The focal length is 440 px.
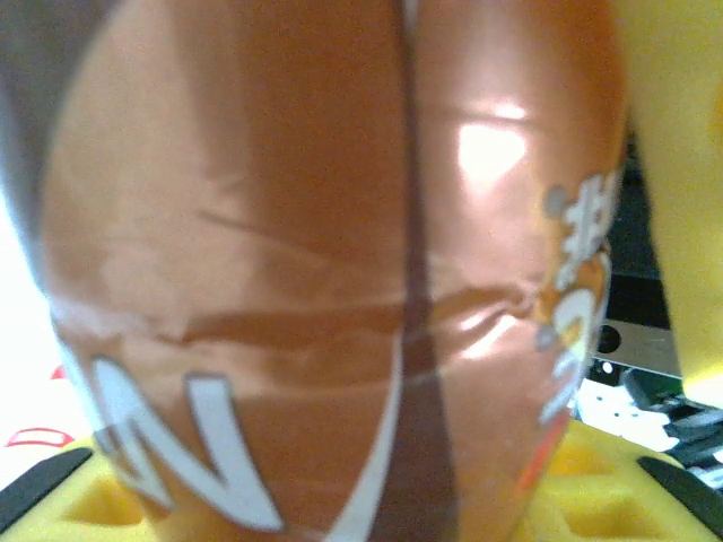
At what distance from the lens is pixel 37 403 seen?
0.329 metres

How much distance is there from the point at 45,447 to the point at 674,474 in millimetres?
361

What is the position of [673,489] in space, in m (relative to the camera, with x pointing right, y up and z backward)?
(0.040, -0.028, -0.056)

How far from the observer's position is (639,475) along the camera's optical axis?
0.193 ft

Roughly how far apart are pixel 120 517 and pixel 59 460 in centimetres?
1.7

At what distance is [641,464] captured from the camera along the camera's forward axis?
61mm

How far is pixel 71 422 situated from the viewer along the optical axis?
32.0 centimetres

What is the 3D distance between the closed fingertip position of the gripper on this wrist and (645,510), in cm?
5.4

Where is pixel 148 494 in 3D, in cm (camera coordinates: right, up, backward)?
(-2.5, -2.6, -5.1)

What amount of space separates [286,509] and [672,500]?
0.155 feet

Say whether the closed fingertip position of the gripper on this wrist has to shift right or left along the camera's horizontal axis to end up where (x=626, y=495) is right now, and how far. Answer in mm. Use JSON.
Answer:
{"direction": "right", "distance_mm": 33}

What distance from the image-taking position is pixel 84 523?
51 mm

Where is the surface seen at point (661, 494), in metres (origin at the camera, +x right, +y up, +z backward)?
(0.038, -0.028, -0.055)

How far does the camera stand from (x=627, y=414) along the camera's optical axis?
0.383 meters

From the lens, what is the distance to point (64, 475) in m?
0.060

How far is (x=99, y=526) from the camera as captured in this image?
1.97 inches

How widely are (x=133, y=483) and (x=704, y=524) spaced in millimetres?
67

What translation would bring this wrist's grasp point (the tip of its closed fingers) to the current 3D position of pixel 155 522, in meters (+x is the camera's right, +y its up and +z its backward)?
(-0.025, 0.000, 0.044)

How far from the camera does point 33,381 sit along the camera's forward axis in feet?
1.131
